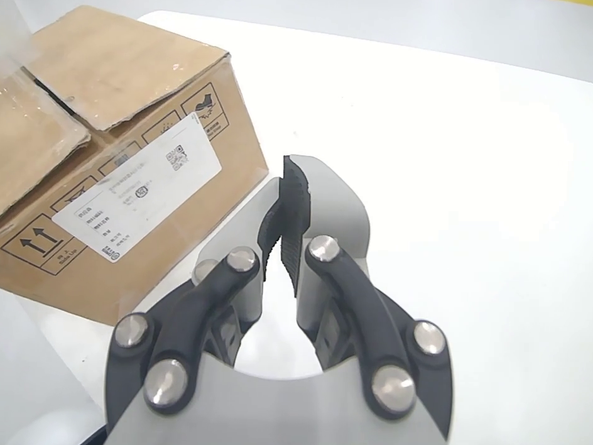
### From end to end, how long is the white label, in meters? Format: JSON
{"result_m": 0.127}

